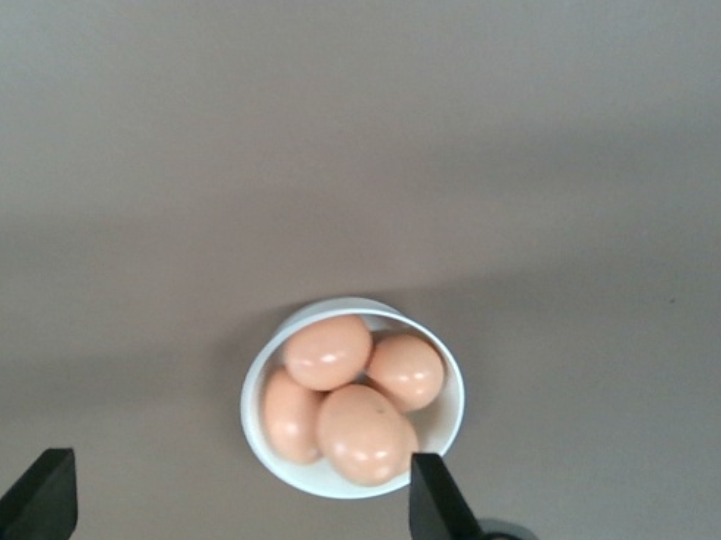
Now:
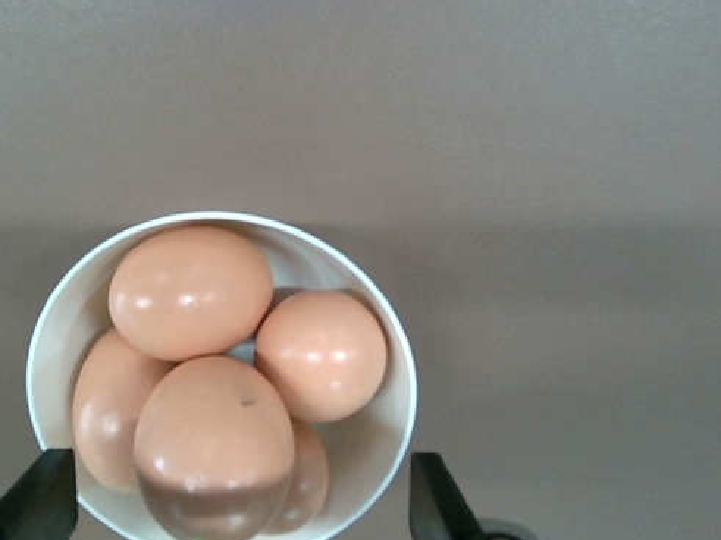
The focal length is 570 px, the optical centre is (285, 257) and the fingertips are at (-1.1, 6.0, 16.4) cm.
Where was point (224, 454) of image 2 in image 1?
[374, 440]
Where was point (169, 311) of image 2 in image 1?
[321, 366]
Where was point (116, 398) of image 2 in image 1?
[295, 413]
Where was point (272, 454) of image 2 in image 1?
[397, 435]
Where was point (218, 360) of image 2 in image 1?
[353, 388]
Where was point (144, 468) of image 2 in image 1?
[330, 451]
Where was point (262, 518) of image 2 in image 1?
[396, 468]
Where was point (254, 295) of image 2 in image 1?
[364, 347]
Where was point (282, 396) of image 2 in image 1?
[390, 402]
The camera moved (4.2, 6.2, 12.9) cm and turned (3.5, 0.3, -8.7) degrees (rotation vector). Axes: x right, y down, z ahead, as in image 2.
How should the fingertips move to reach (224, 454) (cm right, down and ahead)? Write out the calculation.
In image 1: (374, 440)
Lens distortion: small
Corrected for the turn = (374, 440) rotated by (-3.5, -0.3, 8.7) degrees = (341, 490)
Shift in x = 341 - 224 = 117 px
Pixels from centre = 341 - 285 = 56 px
Depth = (focal length * move right - pixels from centre * move ahead) / shift = (570 * 4.2 - 56 * 12.9) / 117 = (2394 - 722.4) / 117 = 1671.6 / 117 = 14.3 cm
Right of the camera = (x - centre x) * depth / focal length = (224 - 285) * 14.3 / 570 = -1.5 cm
Down from the camera = (y - centre y) * depth / focal length = (454 - 257) * 14.3 / 570 = 4.9 cm
From the fingertips = (right, down, depth) - fingertips = (-1.5, 4.9, 14.3) - (-1.1, 6.0, 16.4) = (-0.4, -1.1, -2.1) cm
Would the fingertips close on that exact spot? maybe
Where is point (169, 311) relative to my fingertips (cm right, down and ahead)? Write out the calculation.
In image 1: (321, 366)
Lens distortion: small
Corrected for the turn = (321, 366) rotated by (-3.5, -0.3, 8.7) degrees = (299, 406)
Shift in x = 299 - 169 = 130 px
Pixels from centre = 299 - 285 = 14 px
Depth = (focal length * move right - pixels from centre * move ahead) / shift = (570 * 4.2 - 14 * 12.9) / 130 = (2394 - 180.6) / 130 = 2213.4 / 130 = 17.0 cm
Right of the camera = (x - centre x) * depth / focal length = (169 - 285) * 17.0 / 570 = -3.5 cm
Down from the camera = (y - centre y) * depth / focal length = (311 - 257) * 17.0 / 570 = 1.6 cm
From the fingertips = (right, down, depth) - fingertips = (-3.5, 1.6, 17.0) - (-1.1, 6.0, 16.4) = (-2.4, -4.4, 0.6) cm
Would the fingertips close on that exact spot? no
